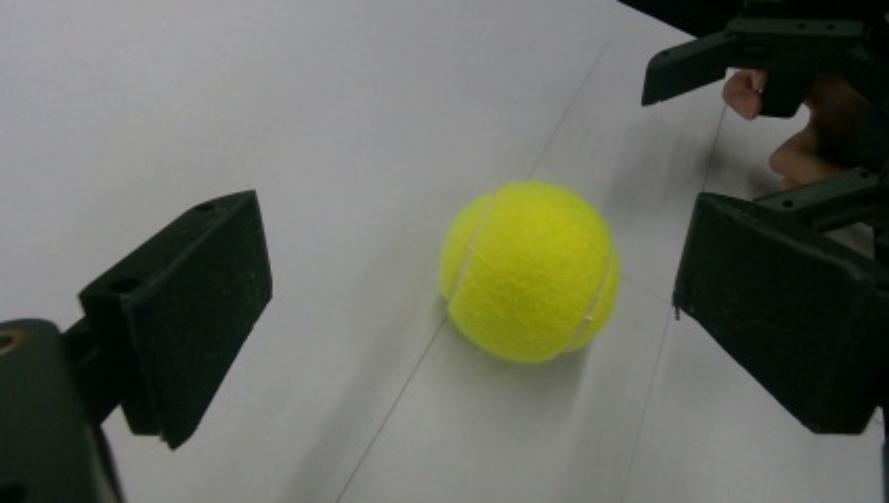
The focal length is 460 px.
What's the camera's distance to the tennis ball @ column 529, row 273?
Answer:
approx. 143 mm
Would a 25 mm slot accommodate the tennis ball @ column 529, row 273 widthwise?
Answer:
no
